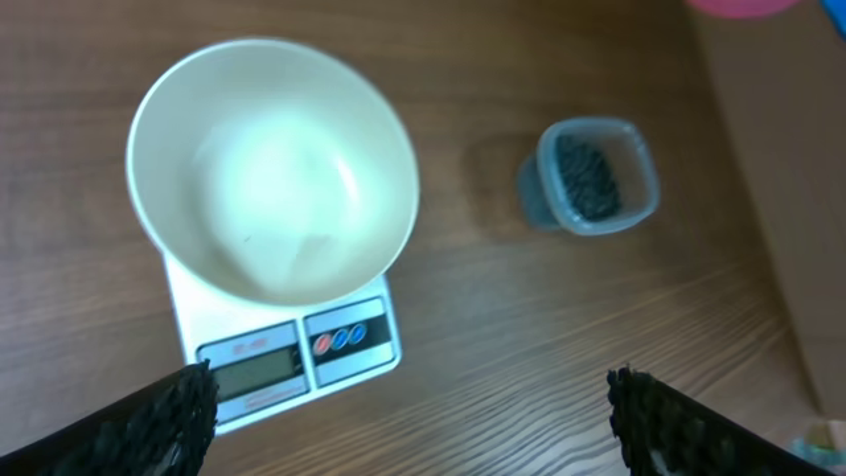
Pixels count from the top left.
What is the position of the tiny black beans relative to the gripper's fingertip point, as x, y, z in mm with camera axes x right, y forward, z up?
[168, 351, 96]
